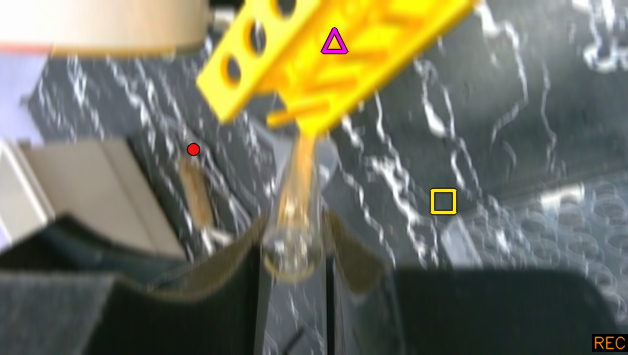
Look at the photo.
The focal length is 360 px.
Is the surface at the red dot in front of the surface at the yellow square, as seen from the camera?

No.

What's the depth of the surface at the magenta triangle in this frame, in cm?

27.4cm.

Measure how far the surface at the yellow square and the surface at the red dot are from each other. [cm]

30.5cm.

